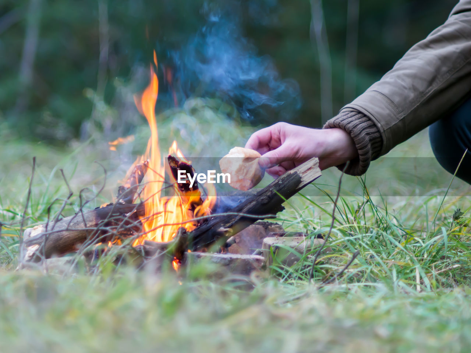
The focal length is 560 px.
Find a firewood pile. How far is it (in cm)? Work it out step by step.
Location: (186, 242)
Edge pixels: (21, 245), (320, 174)
Size in pixels = sqrt((320 - 21)**2 + (245 - 174)**2) = 307 px
Real size ~ 44.2 cm
Depth = focal length * real size / size in pixels = 560 * 44.2 / 307 = 80.6 cm
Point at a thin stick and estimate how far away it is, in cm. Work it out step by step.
Location: (331, 224)
Edge pixels: (311, 278), (348, 161)
Size in pixels = sqrt((348 - 311)**2 + (278 - 161)**2) = 123 px
Real size ~ 16.3 cm
Depth = focal length * real size / size in pixels = 560 * 16.3 / 123 = 74.2 cm
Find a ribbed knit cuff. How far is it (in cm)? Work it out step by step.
Location: (360, 138)
Edge pixels: (349, 110), (367, 168)
Size in pixels = sqrt((367 - 349)**2 + (168 - 110)**2) = 61 px
Real size ~ 9.4 cm
Depth = focal length * real size / size in pixels = 560 * 9.4 / 61 = 86.3 cm
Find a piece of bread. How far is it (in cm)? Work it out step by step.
Location: (242, 168)
Edge pixels: (229, 150), (255, 185)
Size in pixels = sqrt((255 - 229)**2 + (185 - 150)**2) = 44 px
Real size ~ 6.4 cm
Depth = focal length * real size / size in pixels = 560 * 6.4 / 44 = 81.5 cm
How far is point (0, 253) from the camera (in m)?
0.860
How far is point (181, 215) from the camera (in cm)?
86.3
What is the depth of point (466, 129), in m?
0.928
